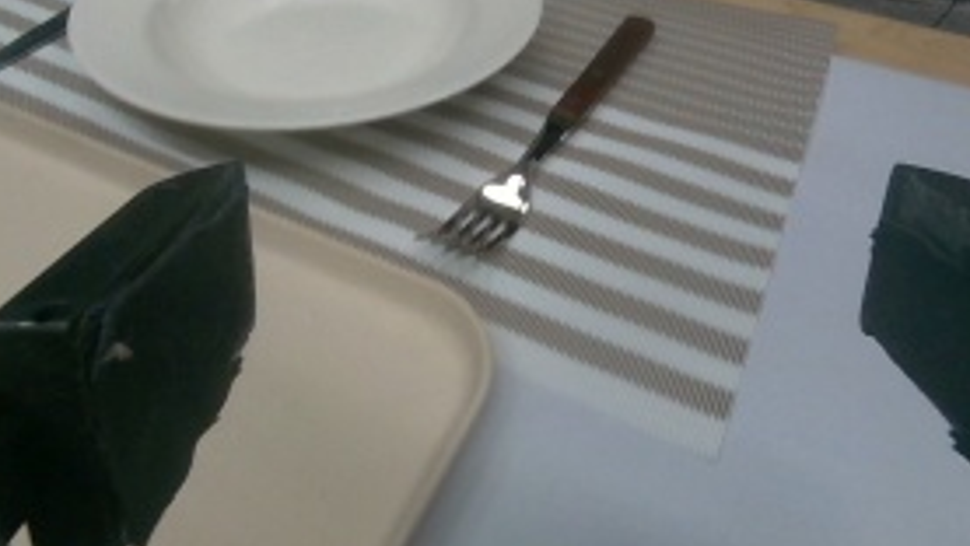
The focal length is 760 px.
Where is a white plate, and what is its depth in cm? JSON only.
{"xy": [295, 15], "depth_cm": 39.1}
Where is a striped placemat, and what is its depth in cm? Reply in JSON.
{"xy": [621, 292], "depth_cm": 26.6}
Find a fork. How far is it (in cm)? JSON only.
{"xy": [492, 215], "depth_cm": 29.3}
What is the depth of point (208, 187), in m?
0.084
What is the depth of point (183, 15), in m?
0.371
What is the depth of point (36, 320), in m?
0.059
